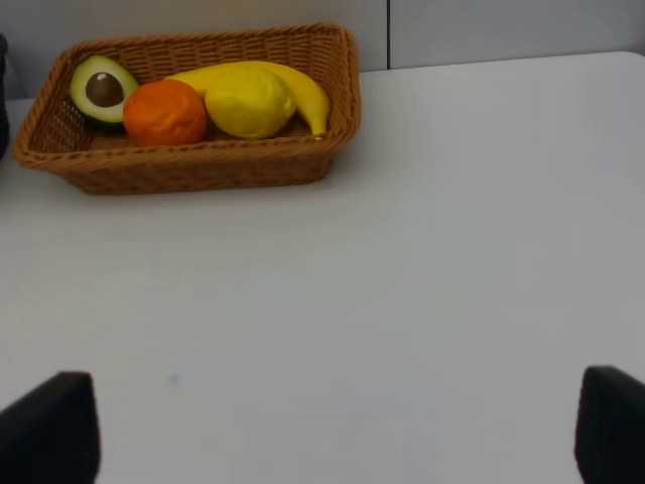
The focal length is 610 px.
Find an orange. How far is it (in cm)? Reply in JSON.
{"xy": [164, 113], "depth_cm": 53.8}
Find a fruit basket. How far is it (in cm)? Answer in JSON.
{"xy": [56, 141], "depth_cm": 56.3}
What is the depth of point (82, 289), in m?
0.495
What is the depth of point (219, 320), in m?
0.461
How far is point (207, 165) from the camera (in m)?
0.512
